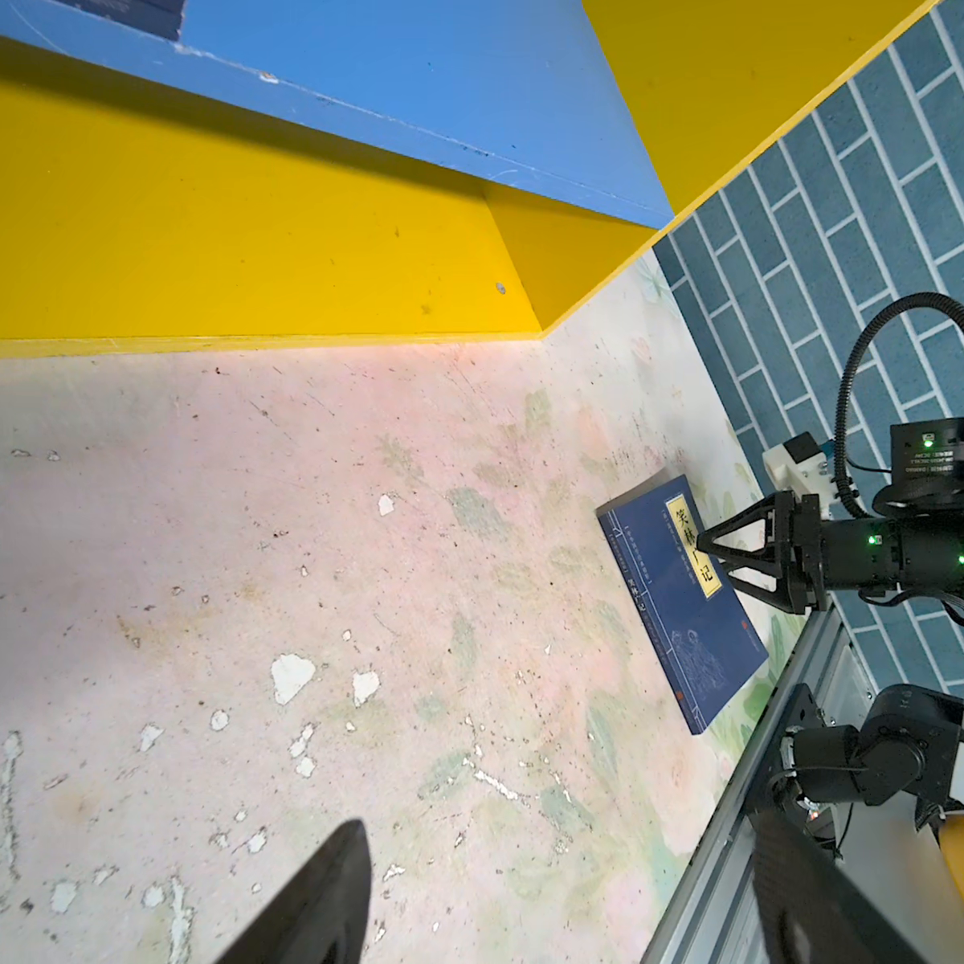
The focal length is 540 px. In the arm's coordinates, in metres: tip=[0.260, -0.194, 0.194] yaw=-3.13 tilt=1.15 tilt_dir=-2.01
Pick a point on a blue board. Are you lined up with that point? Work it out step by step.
Blue board: pixel (477, 85)
Going straight down, the gripper lands at: (225, 846)
Gap right in the picture ≈ -0.013 m, ignoring height (the point only appears right of the landing spot because of the viewpoint)
Gap up in the picture ≈ 0.274 m
Picture right, in the arm's axes = (cos(yaw), sin(yaw)) = (cos(-3.13), sin(-3.13)) = (-1.000, -0.012)
Picture up, in the arm's axes = (-sin(yaw), cos(yaw)) = (0.012, -1.000)
Move = gap right × picture right + gap up × picture up = -0.013 × (-1.000, -0.012) + 0.274 × (0.012, -1.000) = (0.016, -0.274) m
Target = tip + move = (0.260, -0.194) + (0.016, -0.274) = (0.276, -0.468) m
Length of the move = √(0.016² + (-0.274)²) = 0.274 m
Lined up (within 0.02 m)? 0.274 ≥ 0.02, so no
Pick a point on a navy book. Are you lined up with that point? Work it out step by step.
Navy book: pixel (691, 610)
Going straight down, the gripper lands at: (225, 846)
Gap right in the picture ≈ 0.324 m
Gap up in the picture ≈ 0.163 m
Picture right, in the arm's axes = (cos(yaw), sin(yaw)) = (cos(-3.13), sin(-3.13)) = (-1.000, -0.012)
Picture up, in the arm's axes = (-sin(yaw), cos(yaw)) = (0.012, -1.000)
Move = gap right × picture right + gap up × picture up = 0.324 × (-1.000, -0.012) + 0.163 × (0.012, -1.000) = (-0.322, -0.167) m
Target = tip + move = (0.260, -0.194) + (-0.322, -0.167) = (-0.062, -0.361) m
Length of the move = √((-0.322)² + (-0.167)²) = 0.363 m
Lined up (within 0.02 m)? 0.363 ≥ 0.02, so no
